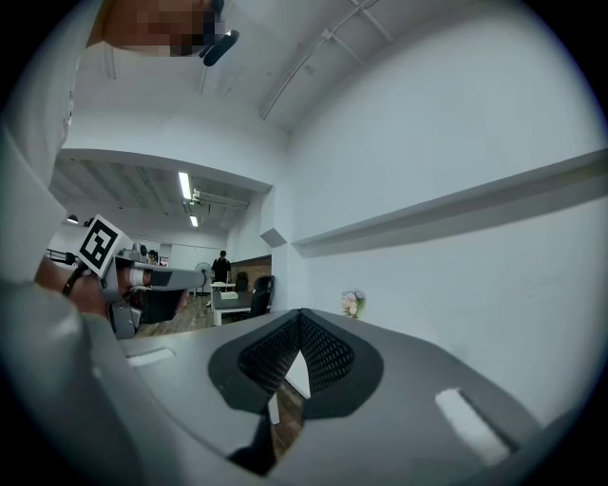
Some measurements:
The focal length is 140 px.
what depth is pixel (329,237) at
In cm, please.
124.8
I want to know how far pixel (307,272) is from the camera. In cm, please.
144.5
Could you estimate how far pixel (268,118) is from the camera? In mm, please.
1591
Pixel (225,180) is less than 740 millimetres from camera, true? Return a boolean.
false
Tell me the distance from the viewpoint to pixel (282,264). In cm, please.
150.1
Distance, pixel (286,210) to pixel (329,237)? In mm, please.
565
